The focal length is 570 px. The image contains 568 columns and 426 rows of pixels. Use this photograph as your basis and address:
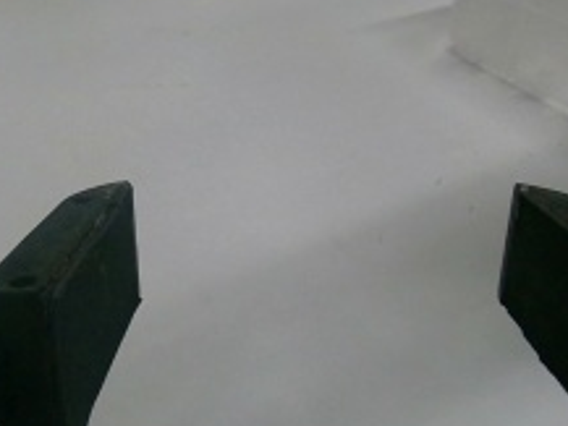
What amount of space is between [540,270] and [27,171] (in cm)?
23.5

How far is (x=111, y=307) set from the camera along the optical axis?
8.9 centimetres

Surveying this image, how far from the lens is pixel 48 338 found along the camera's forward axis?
6.9 cm

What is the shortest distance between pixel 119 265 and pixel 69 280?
0.020m

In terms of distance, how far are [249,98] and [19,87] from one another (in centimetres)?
13.1

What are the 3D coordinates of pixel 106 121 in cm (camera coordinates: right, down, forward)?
(-9.4, -4.8, 29.5)

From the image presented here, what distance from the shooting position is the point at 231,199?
10.18 inches

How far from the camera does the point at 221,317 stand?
0.211 metres

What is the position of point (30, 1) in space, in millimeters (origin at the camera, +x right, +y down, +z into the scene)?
(-184, -154, 398)

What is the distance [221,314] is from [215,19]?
25.9 cm

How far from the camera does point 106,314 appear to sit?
86 millimetres

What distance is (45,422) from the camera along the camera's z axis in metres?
0.072

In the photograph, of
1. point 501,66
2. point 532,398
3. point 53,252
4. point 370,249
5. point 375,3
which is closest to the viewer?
point 53,252

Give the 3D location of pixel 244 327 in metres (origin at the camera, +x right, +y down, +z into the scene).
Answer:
(-0.015, 0.042, 0.208)

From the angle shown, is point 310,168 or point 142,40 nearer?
point 310,168

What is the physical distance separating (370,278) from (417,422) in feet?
0.198

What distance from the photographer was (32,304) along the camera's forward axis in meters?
0.068

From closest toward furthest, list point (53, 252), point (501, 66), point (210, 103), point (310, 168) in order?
point (53, 252) < point (310, 168) < point (210, 103) < point (501, 66)

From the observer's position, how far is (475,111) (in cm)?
33.4

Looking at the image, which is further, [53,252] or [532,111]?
[532,111]

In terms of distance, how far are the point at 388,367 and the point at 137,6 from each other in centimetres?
32.2

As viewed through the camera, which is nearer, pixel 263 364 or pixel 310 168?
pixel 263 364

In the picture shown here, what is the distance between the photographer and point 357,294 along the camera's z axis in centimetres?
22.5
